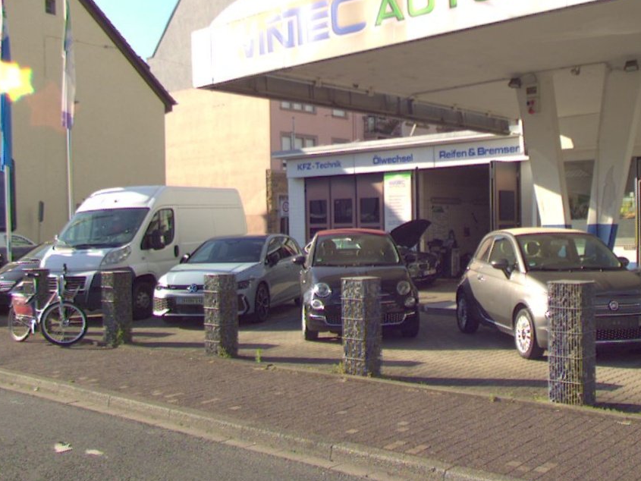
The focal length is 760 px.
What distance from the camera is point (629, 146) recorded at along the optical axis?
11.2m

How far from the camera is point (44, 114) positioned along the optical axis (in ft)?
106

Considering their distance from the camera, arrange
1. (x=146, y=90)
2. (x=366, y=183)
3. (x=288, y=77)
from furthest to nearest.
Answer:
1. (x=146, y=90)
2. (x=366, y=183)
3. (x=288, y=77)

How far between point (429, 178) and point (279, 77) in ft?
39.7

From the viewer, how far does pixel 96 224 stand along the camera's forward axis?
1558 cm

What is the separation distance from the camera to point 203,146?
45185 mm

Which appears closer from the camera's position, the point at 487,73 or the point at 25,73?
the point at 487,73

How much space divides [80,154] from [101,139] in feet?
3.87

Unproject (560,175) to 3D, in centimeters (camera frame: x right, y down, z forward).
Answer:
(389, -101, 1201)

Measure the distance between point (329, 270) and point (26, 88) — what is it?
82.6ft

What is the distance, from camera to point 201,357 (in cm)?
935

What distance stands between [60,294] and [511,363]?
6601mm

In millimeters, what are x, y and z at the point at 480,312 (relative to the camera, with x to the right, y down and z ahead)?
(2170, 948, 10113)

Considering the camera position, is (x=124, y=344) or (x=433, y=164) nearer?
(x=124, y=344)

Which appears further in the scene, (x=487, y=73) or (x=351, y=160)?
(x=351, y=160)

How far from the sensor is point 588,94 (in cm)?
1428

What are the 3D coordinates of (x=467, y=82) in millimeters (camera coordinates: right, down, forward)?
(2557, -2654, 12952)

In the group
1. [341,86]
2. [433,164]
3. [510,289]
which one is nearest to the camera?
[510,289]

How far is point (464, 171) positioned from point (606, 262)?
1577 cm

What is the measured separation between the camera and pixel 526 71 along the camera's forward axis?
1222 centimetres

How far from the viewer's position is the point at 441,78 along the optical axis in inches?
494

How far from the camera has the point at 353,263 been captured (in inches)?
425

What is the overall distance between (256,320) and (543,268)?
531 centimetres
